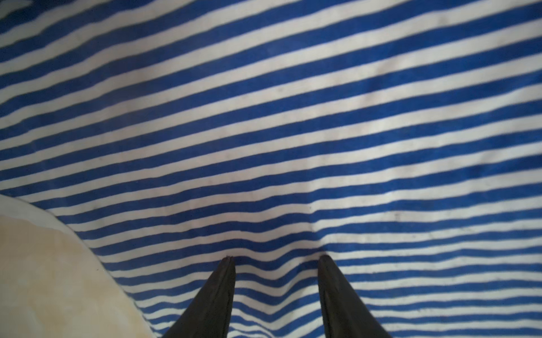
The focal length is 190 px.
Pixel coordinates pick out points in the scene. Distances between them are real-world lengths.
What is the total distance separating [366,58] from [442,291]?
0.106 meters

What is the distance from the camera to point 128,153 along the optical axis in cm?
9.0

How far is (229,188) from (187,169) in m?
0.021

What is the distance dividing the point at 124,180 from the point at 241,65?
79mm

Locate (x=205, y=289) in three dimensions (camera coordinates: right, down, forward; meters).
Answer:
(-0.025, 0.045, 0.072)

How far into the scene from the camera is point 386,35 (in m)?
0.063

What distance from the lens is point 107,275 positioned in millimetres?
117

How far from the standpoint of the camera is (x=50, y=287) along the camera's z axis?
0.128 m

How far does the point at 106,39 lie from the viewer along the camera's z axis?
0.076 m

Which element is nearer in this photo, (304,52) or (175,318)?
(304,52)

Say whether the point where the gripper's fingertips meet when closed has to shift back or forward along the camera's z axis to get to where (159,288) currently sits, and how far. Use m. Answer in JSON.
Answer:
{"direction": "forward", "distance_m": 0.019}

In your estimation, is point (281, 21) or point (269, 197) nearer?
point (281, 21)

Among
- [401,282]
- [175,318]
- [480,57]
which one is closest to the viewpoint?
[480,57]

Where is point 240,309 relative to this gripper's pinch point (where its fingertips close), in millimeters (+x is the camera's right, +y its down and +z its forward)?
(-19, 29, 15)

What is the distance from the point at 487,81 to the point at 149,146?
0.133 meters

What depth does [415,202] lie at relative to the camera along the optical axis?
0.079 m

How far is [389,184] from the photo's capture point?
0.256 feet

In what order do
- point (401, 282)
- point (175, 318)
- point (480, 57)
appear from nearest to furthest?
point (480, 57)
point (401, 282)
point (175, 318)

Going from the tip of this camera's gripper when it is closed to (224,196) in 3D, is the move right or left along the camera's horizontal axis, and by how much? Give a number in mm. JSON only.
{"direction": "left", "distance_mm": 23}

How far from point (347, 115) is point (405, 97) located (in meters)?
0.020

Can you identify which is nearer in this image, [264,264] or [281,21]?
[281,21]

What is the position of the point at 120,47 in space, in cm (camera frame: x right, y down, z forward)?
(-6.1, -4.4, 7.6)

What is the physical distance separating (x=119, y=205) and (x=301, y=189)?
0.095 meters

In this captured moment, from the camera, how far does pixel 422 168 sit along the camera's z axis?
7.5 centimetres

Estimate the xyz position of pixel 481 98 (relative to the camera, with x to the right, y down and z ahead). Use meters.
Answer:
(0.072, -0.021, 0.065)

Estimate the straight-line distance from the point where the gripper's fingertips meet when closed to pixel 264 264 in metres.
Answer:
0.006

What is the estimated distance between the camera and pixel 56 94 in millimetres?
86
